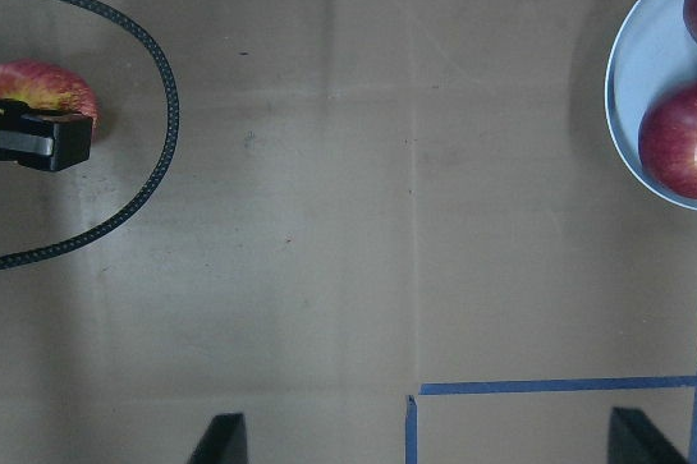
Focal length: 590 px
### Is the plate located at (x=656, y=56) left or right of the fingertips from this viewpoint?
right

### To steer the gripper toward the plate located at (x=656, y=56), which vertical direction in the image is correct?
up

